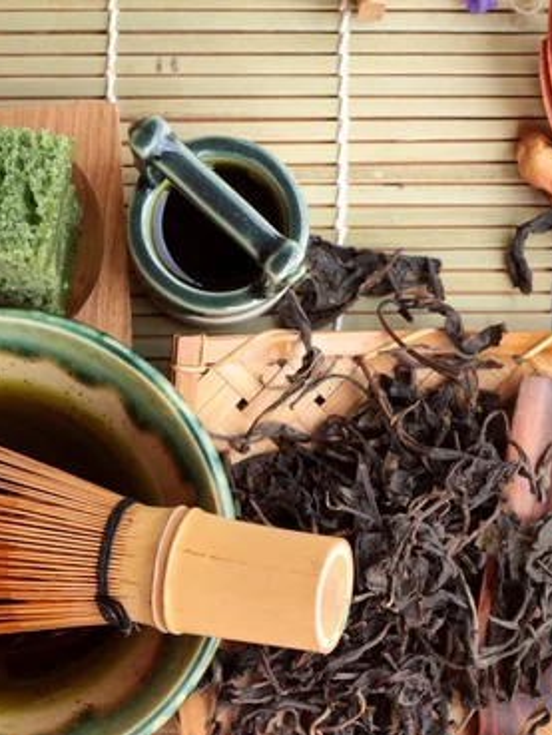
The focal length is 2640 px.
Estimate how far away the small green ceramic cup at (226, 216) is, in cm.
66.6
